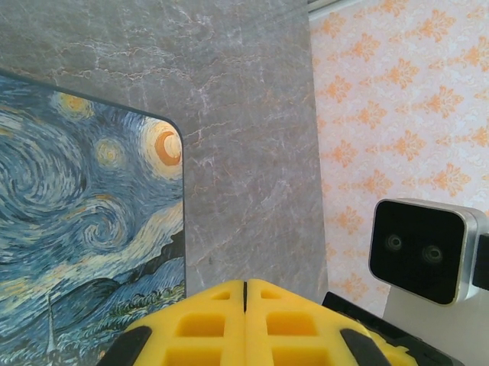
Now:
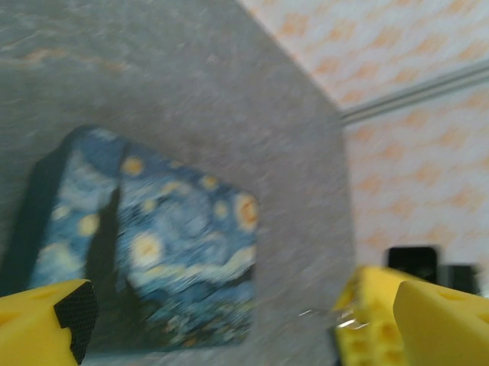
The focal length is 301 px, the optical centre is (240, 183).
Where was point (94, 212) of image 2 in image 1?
out of view
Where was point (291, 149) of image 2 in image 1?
[242, 45]
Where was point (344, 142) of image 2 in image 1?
[308, 36]
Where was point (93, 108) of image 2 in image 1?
out of view
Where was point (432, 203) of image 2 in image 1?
[405, 108]
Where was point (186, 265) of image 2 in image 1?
[30, 276]
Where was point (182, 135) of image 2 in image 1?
[44, 18]
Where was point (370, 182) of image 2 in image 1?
[337, 86]
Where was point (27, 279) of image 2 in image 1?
out of view
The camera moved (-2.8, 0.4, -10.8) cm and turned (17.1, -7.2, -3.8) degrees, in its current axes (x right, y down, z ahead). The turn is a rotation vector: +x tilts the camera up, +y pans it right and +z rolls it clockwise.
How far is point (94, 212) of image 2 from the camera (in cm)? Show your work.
In image 1: out of view, so can't triangulate
Depth ≈ 17.1 cm
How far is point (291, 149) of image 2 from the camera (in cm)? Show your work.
In image 1: (242, 45)
Lens distortion: small
With the camera's turn undone = (242, 45) rotated by (-17.1, 7.2, 3.8) degrees = (284, 144)
Shift in x = 284 - 291 = -7 px, too small to triangulate
Depth ≈ 52.5 cm
